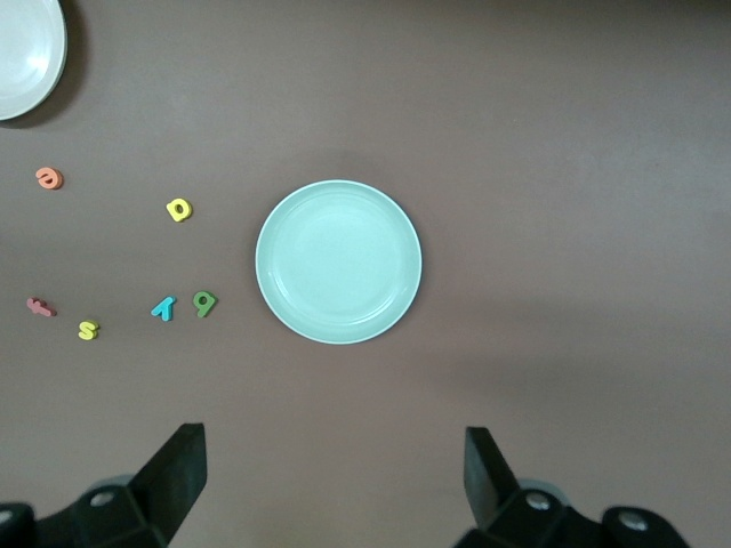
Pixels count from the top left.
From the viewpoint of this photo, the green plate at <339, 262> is 550 millimeters away.
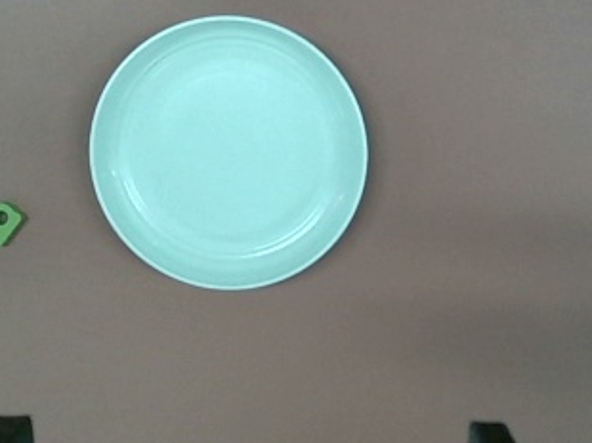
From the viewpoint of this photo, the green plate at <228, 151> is 549 millimeters away.
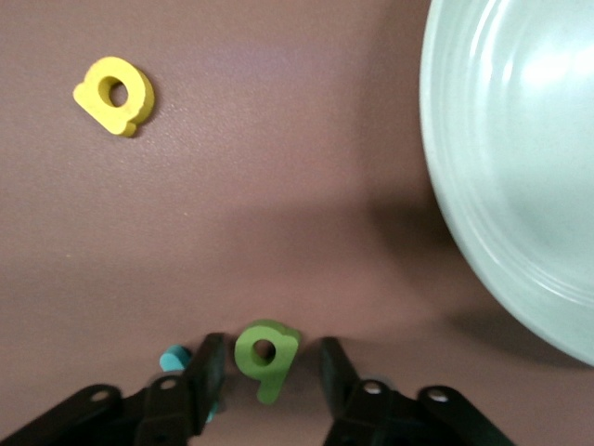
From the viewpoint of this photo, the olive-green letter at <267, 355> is 153 millimeters away.
